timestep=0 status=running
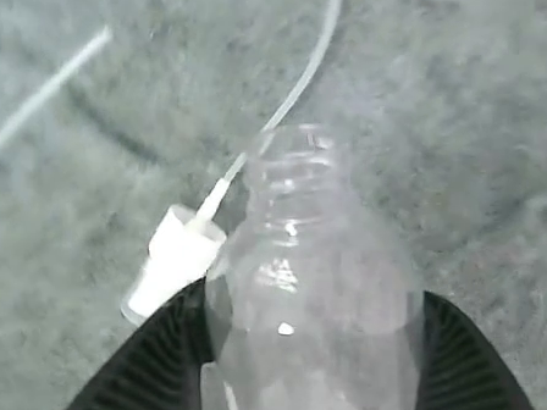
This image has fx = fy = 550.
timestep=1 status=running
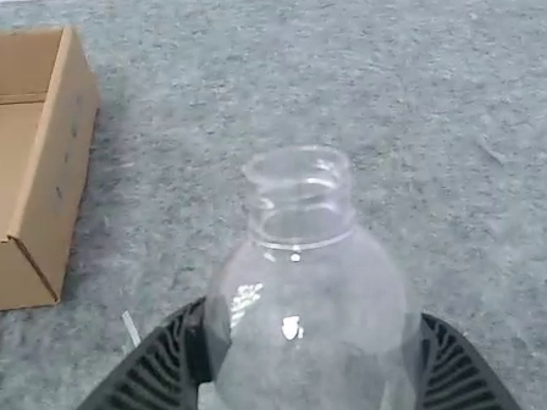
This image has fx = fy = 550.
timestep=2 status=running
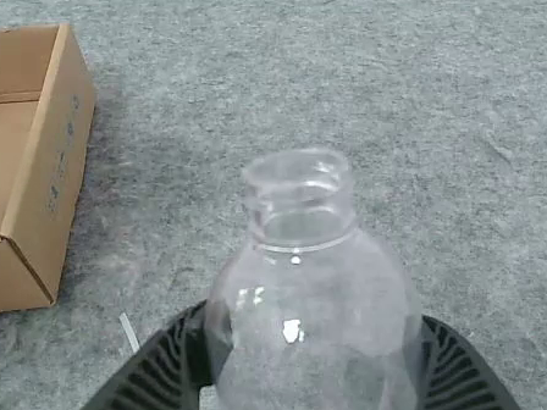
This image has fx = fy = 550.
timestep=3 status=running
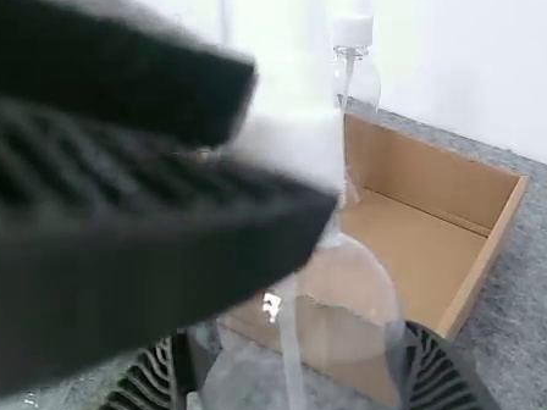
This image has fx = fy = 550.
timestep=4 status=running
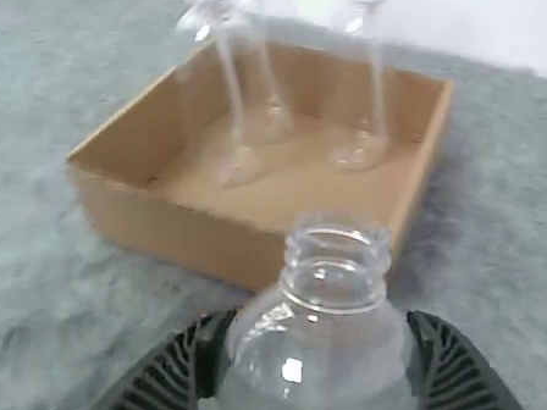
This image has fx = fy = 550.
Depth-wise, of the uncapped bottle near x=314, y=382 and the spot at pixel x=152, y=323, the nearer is the uncapped bottle near x=314, y=382.
